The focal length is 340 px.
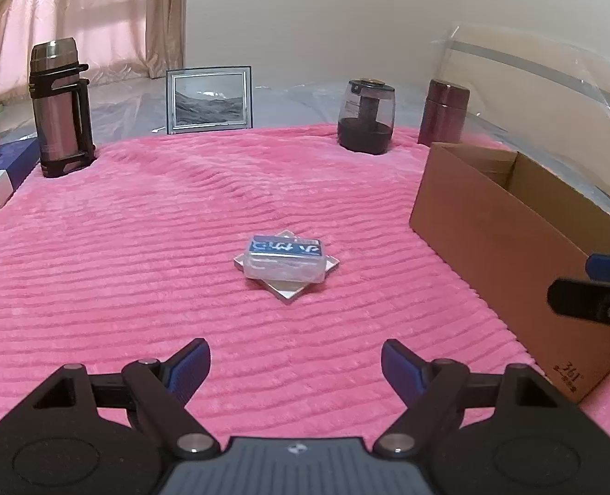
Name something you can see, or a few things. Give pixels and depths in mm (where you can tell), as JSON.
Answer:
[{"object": "maroon canister", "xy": [444, 112], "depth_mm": 770}, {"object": "flat square tile", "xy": [291, 285], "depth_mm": 359}, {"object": "blue label", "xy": [286, 247], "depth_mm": 359}, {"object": "dark glass jar", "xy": [366, 115]}, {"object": "steel thermos", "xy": [60, 106], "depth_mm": 508}]

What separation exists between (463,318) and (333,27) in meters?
1.377

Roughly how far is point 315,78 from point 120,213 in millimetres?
1187

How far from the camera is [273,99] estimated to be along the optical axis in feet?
3.656

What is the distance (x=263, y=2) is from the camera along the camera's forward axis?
111.7cm

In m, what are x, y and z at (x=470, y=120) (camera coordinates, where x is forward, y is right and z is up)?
(1.319, 0.726, 0.563)

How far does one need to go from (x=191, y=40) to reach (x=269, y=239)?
3.811 ft

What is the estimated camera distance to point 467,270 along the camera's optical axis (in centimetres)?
38.2

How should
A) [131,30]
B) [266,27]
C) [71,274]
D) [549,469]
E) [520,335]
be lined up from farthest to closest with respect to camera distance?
[131,30] → [266,27] → [71,274] → [520,335] → [549,469]

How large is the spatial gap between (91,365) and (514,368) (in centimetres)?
31.6

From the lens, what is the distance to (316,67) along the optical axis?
134.7 centimetres

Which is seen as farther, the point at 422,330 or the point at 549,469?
the point at 422,330

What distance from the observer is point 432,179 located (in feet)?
1.377

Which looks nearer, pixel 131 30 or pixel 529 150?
pixel 529 150

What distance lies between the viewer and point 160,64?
1.649 meters

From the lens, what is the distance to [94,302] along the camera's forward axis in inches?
12.53

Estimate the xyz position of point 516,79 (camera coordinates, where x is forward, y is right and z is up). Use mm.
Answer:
(1129, 888, 714)

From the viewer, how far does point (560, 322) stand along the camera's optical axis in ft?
0.860
